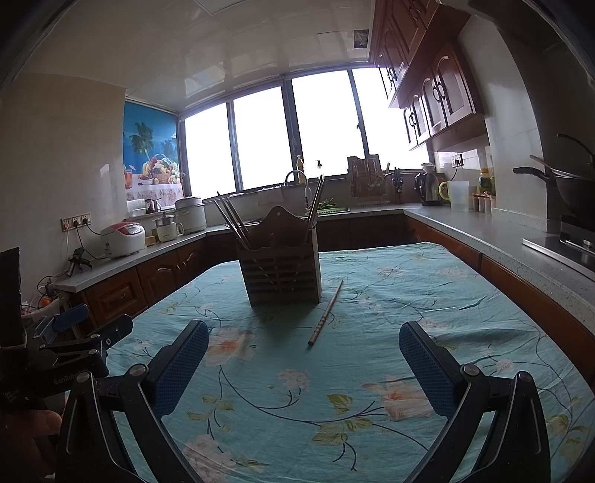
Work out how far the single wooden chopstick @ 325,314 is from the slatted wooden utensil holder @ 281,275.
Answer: 11.4 centimetres.
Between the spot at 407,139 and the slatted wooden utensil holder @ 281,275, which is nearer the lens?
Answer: The slatted wooden utensil holder @ 281,275.
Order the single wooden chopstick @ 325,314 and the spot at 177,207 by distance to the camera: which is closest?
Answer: The single wooden chopstick @ 325,314.
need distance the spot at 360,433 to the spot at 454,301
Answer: 28.4 centimetres.
